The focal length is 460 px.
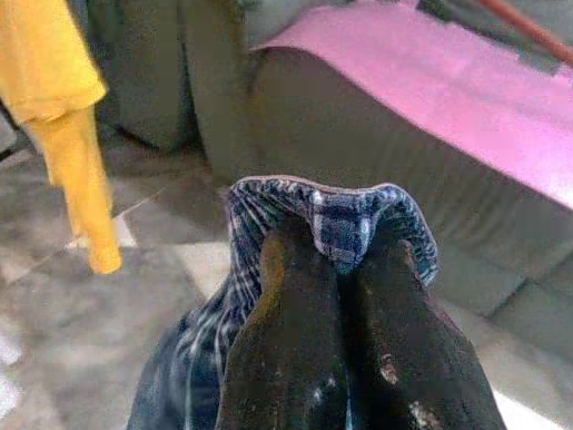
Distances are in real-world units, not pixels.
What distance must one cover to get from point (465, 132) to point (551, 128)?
140 millimetres

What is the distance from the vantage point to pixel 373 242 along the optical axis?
0.079 metres

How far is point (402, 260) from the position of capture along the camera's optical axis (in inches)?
2.90

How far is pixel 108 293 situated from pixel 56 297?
92 mm

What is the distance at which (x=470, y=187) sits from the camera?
0.624 m

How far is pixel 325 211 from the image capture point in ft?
0.252

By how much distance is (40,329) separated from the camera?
808mm

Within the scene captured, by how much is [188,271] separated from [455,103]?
0.574 m

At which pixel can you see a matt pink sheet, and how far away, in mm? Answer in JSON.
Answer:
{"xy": [480, 86], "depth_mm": 668}

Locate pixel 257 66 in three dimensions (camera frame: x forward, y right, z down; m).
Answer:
(0.722, -0.046, -0.236)

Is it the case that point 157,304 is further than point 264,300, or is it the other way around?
point 157,304

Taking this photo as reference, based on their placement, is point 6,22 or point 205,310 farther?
point 6,22

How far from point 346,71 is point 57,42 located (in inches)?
13.85

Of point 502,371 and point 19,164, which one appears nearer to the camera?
point 502,371

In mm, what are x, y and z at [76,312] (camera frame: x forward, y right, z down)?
(831, -381, 177)

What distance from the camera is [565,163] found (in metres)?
0.577

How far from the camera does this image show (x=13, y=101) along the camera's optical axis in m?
0.492

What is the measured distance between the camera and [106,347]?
2.609 ft
